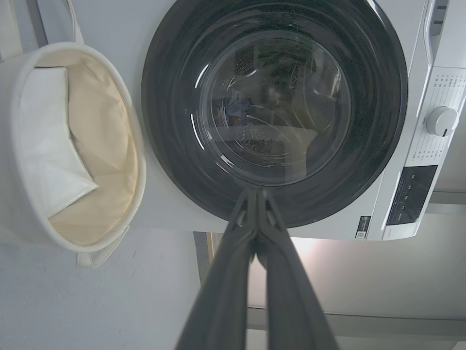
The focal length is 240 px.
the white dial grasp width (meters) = 0.045
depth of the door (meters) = 0.464
